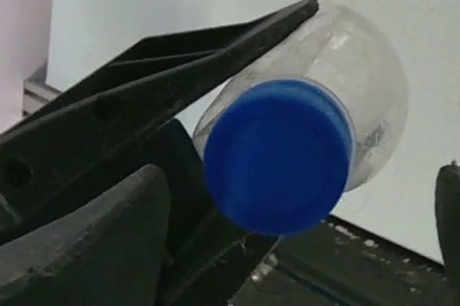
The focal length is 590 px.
Operator: Suppose the bottle seen at <304, 119> moved straight down the image without any sideways drift. Would it end up in the left half of the frame?
Robot: No.
Operator: If a hook dragged the bottle seen at <304, 119> horizontally until it lined up with the picture's centre, would it move right or left?
Robot: Left.
